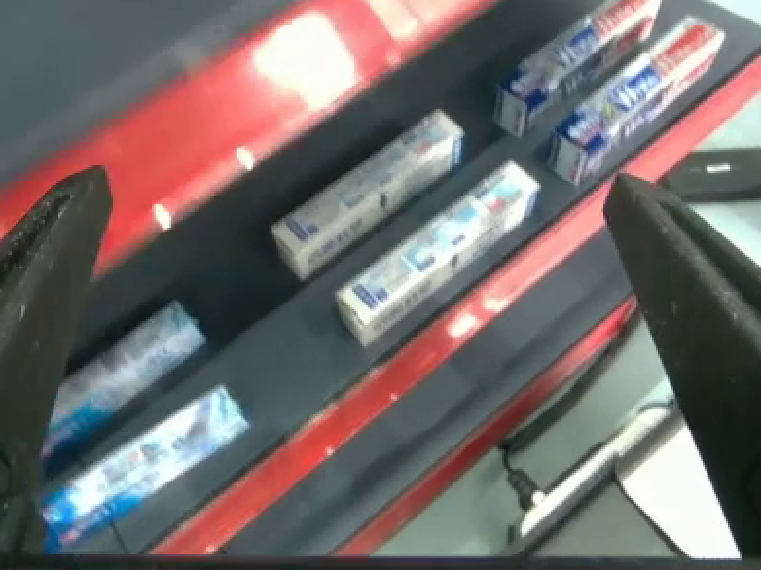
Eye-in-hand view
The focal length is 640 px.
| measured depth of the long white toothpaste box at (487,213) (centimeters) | 60.5 |
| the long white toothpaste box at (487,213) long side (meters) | 0.231 |
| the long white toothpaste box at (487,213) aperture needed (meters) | 0.053 |
